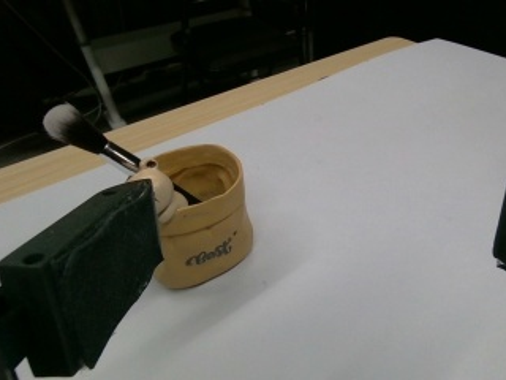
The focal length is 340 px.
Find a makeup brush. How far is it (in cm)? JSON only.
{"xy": [67, 125], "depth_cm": 19.4}
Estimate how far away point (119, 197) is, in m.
0.080
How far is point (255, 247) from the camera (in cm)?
28.0
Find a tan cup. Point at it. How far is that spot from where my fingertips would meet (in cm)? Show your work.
Where the fingertips would meet: at (334, 196), depth ~ 11.2 cm
Tan cup: at (206, 233), depth ~ 22.3 cm
Ahead = object depth - fingertip depth = 22.3 - 11.2 = 11.1 cm
Right of the fingertips ~ -7.3 cm
Down from the fingertips ~ 2.6 cm
Straight-line distance = sqrt(ahead**2 + right**2 + down**2) = sqrt(11.1**2 + (-7.3)**2 + 2.6**2) = 13.5 cm
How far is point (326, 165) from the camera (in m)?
0.359
